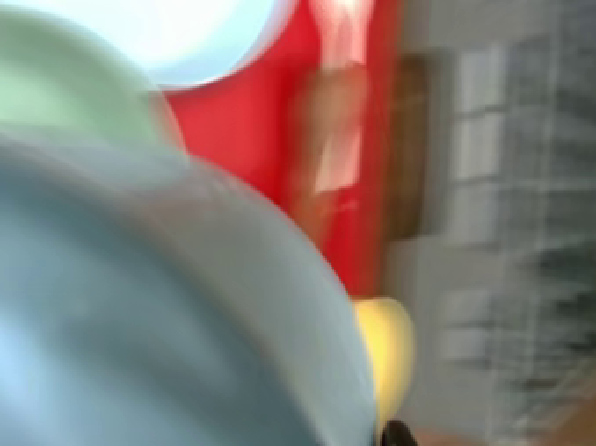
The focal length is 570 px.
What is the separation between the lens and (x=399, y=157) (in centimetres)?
44.9

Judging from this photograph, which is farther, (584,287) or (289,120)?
(584,287)

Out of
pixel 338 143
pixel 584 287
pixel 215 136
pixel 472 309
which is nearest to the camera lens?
pixel 215 136

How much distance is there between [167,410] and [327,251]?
26.3 cm

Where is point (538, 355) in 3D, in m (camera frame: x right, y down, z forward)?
(0.237, 0.130, 0.529)

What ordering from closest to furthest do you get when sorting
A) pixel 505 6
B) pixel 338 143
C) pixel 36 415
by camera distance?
1. pixel 36 415
2. pixel 338 143
3. pixel 505 6

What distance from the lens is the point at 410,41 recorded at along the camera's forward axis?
1.454 feet

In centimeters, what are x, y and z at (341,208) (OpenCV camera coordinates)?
(3.2, -1.0, 39.8)

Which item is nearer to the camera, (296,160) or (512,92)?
(296,160)

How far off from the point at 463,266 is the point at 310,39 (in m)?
0.208

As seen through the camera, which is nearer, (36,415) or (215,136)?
(36,415)

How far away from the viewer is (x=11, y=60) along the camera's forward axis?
0.234 m

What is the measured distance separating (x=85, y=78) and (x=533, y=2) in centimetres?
30.6

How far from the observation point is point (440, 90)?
458 mm

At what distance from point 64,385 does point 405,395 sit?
0.391 metres

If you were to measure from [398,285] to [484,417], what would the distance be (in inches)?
4.97

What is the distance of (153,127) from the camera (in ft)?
0.835

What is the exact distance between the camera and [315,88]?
0.355 metres

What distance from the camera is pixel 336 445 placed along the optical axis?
0.068 metres

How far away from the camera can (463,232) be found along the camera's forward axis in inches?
17.36

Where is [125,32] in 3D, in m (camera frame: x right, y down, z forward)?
(-0.077, -0.087, 0.277)

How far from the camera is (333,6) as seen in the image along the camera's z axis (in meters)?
0.370

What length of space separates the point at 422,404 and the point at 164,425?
0.378 meters
